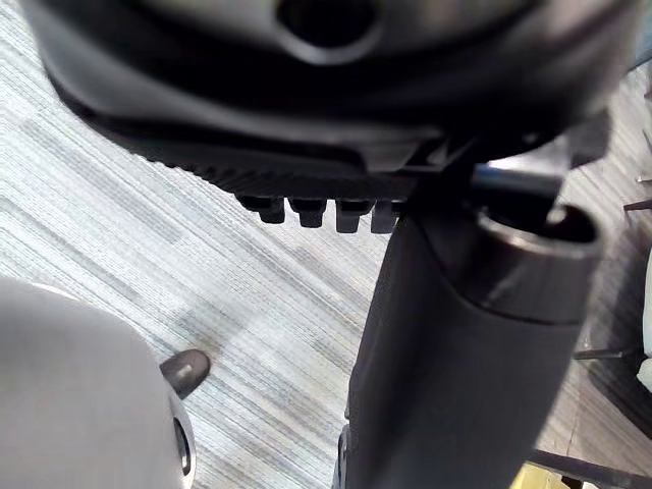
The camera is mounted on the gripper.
depth from camera for point (125, 207)
(in m) A rough figure will do. Number only. 0.55
Point (591, 193) — depth, in m? A rough figure will do. Number only. 1.10
What's the camera depth reading for point (182, 235), in m? A rough figure will do. Number only. 0.57
Which of point (206, 346) and point (620, 300) is at the greater distance from the camera? point (620, 300)
